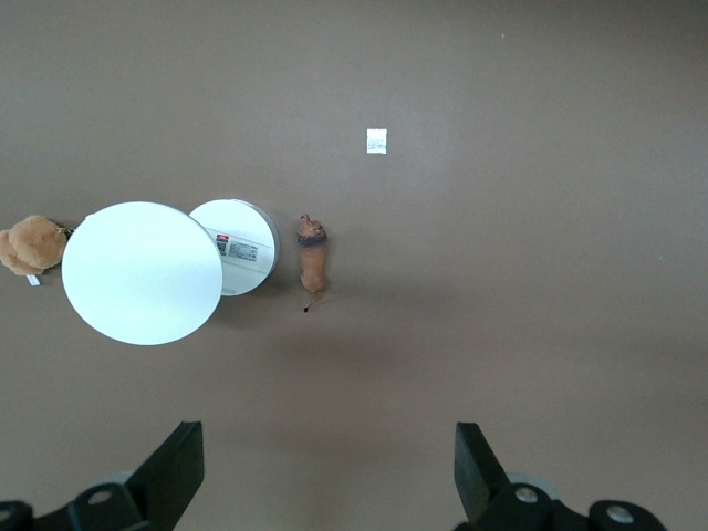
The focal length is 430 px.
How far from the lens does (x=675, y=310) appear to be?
0.570 m

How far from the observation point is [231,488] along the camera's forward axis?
0.607 m

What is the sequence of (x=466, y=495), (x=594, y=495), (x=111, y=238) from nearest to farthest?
(x=466, y=495)
(x=111, y=238)
(x=594, y=495)

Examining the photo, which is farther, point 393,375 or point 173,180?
point 393,375

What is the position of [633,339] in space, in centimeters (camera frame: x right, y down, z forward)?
(37.4, 9.3, 57.6)

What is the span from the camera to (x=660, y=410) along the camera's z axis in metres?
0.595

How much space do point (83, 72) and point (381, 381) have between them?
0.533 metres

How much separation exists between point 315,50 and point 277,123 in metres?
0.097

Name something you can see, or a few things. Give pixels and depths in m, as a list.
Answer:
- small white paper square (377, 141): 0.527 m

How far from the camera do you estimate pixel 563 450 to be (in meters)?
0.603

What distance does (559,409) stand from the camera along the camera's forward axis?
1.944 ft

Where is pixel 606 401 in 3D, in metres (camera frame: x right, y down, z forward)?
(0.347, 0.182, 0.591)

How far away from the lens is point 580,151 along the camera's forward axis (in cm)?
53.2

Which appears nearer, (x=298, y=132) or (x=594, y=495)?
(x=298, y=132)

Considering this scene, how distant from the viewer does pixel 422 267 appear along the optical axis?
1.823ft

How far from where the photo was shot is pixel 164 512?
120mm

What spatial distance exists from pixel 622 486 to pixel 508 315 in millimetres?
315

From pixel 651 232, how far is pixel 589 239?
0.082 m
